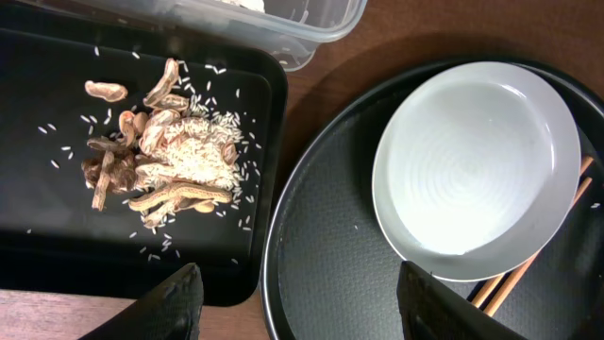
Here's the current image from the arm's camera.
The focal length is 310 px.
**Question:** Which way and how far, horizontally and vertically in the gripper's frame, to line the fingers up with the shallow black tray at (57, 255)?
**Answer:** Move the gripper 19.9 centimeters to the left and 9.8 centimeters down.

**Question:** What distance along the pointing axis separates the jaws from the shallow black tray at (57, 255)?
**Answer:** 12.0 centimeters ahead.

